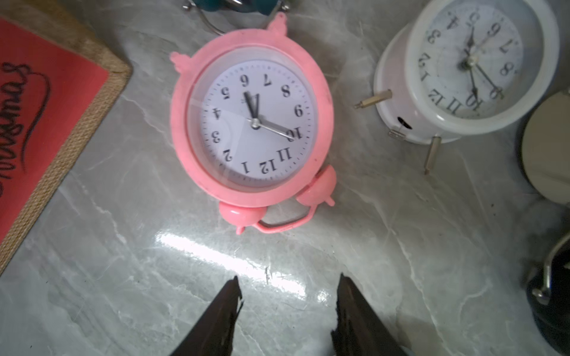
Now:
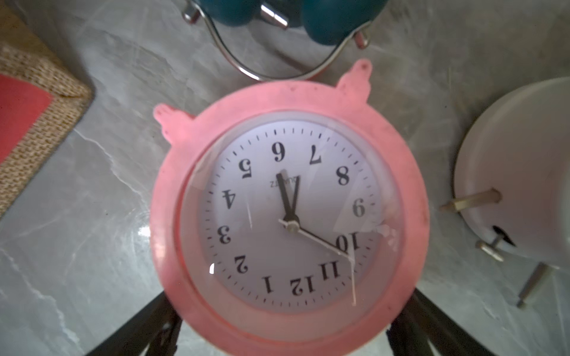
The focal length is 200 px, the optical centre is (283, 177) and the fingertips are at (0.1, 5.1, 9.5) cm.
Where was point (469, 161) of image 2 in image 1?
[377, 80]
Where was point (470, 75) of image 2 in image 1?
[375, 25]
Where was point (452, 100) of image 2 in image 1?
[365, 43]
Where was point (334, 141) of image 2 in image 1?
[278, 69]
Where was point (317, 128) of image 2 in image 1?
[266, 63]
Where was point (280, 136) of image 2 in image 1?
[244, 71]
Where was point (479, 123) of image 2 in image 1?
[382, 54]
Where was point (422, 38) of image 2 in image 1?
[339, 5]
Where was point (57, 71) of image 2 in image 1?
[112, 56]
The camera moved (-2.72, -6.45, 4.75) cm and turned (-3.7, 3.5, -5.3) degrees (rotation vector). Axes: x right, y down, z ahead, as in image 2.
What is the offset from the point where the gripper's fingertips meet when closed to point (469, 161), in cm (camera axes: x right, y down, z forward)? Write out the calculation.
Match in image 1: (377, 80)
Lens distortion: small
Corrected for the turn = (377, 80) rotated by (3.7, -3.5, 5.3) degrees = (374, 75)
Disparity in x = 374 - 469 = -95 px
Pixels from centre = 374 - 283 = 91 px
Depth = (focal length * move right - pixels from centre * move ahead) / disparity = (200 * (-2.72) - 91 * 4.75) / (-95) = (-544 - 432.25) / (-95) = -976.25 / (-95) = 10.3 cm
Right of the camera = (x - centre x) * depth / focal length = (469 - 283) * 10.3 / 200 = 9.6 cm
Down from the camera = (y - centre y) * depth / focal length = (161 - 177) * 10.3 / 200 = -0.8 cm
From the fingertips = (right, down, depth) - fingertips = (9.6, -0.8, 10.3) - (0.1, 5.1, 9.5) = (9.5, -5.9, 0.8) cm
Between the fingers? no
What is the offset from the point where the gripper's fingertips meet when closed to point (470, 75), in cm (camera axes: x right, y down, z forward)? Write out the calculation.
Match in image 1: (375, 25)
Lens distortion: small
Corrected for the turn = (375, 25) rotated by (3.7, -3.5, 5.3) degrees = (379, 17)
Disparity in x = 379 - 470 = -91 px
Pixels from centre = 379 - 283 = 96 px
Depth = (focal length * move right - pixels from centre * move ahead) / disparity = (200 * (-2.72) - 96 * 4.75) / (-91) = (-544 - 456) / (-91) = -1000 / (-91) = 11.0 cm
Right of the camera ≈ 10.3 cm
Down from the camera ≈ -5.2 cm
From the fingertips = (right, down, depth) - fingertips = (10.3, -5.2, 11.0) - (0.1, 5.1, 9.5) = (10.2, -10.3, 1.5) cm
Between the fingers? no
